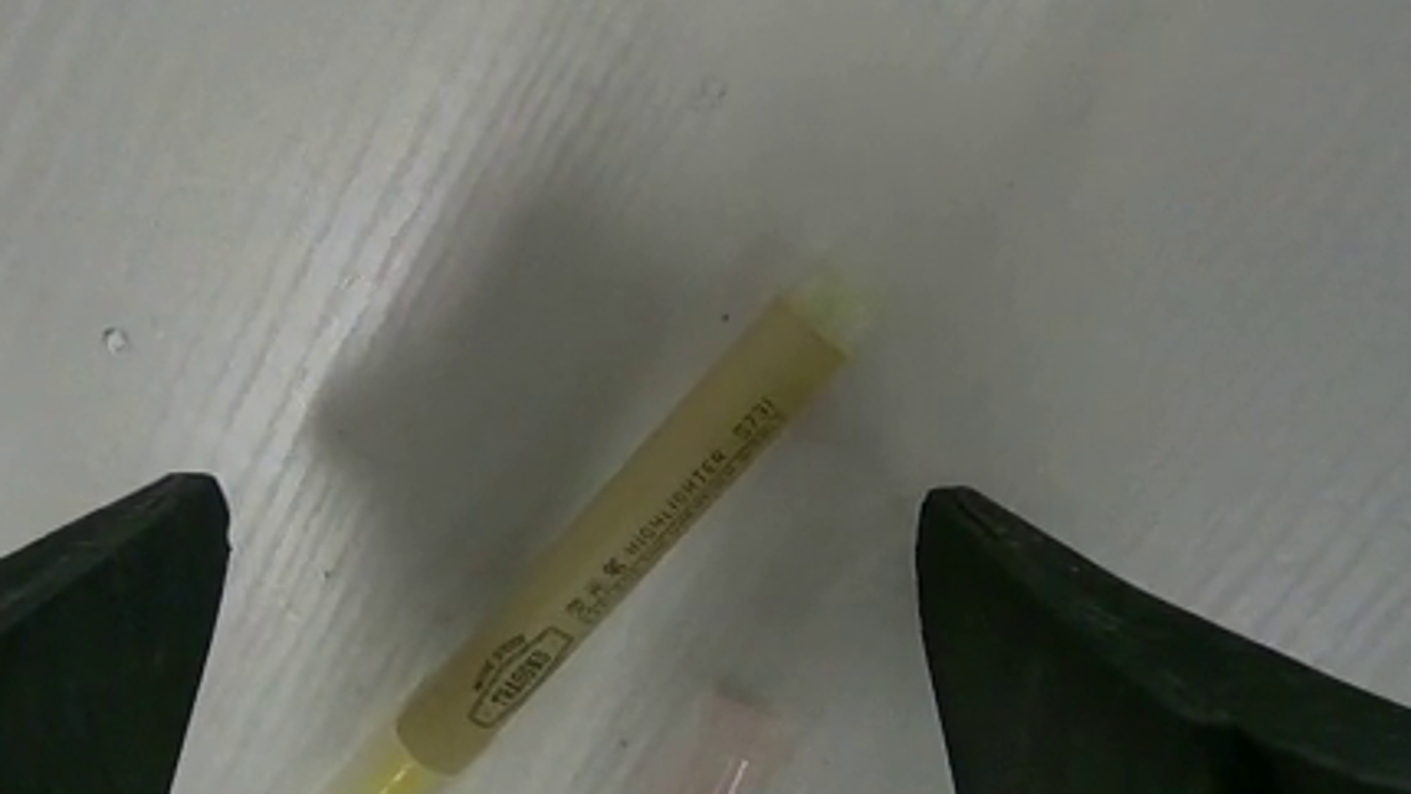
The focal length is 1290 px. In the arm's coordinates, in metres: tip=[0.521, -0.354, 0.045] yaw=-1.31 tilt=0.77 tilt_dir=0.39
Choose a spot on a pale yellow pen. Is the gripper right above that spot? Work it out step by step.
Pale yellow pen: pixel (789, 355)
Where the gripper would land: (574, 490)
Offset right in the image: about 0.026 m
Offset up in the image: about 0.018 m
Image right, in the arm's axes = (cos(yaw), sin(yaw)) = (cos(-1.31), sin(-1.31)) = (0.258, -0.966)
Image up, in the arm's axes = (-sin(yaw), cos(yaw)) = (0.966, 0.258)
Move = offset right * image right + offset up * image up = 0.026 * (0.258, -0.966) + 0.018 * (0.966, 0.258) = (0.024, -0.020) m
New position = tip + move = (0.521, -0.354) + (0.024, -0.020) = (0.545, -0.374) m
Distance to move = sqrt(0.024^2 + (-0.020)^2) = 0.031 m
Lined up (within 0.02 m)? 0.031 >= 0.02, so no
